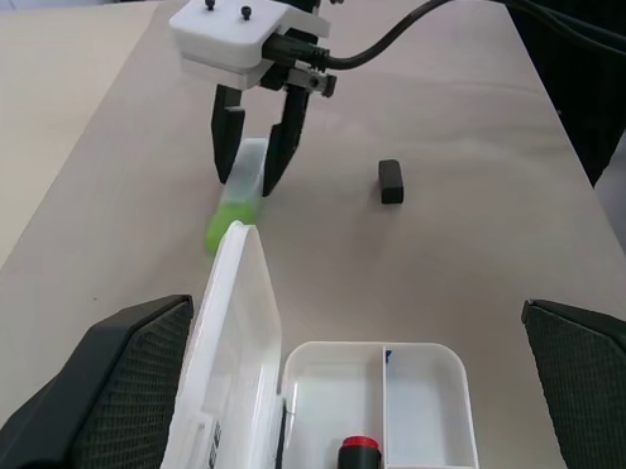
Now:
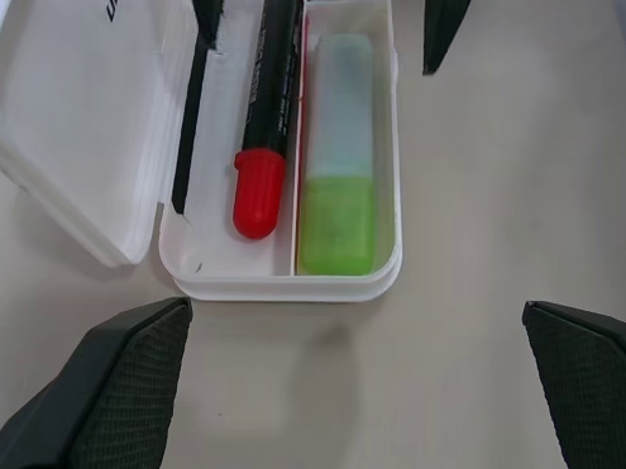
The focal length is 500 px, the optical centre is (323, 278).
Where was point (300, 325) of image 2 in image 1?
out of view
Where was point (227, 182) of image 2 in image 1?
out of view
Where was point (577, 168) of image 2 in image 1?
out of view
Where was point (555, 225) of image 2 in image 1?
out of view
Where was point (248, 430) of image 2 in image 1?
out of view
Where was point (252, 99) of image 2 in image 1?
out of view
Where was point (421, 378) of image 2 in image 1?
out of view
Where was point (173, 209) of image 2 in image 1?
out of view
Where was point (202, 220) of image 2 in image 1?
out of view
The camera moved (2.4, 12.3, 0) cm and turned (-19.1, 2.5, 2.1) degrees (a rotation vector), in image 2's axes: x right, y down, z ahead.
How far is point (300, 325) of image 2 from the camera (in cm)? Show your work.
Match in image 1: out of view, so can't triangulate
Depth by eye: about 18.2 cm
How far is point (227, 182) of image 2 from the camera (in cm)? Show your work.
Match in image 1: out of view, so can't triangulate
Depth by eye: about 19.8 cm
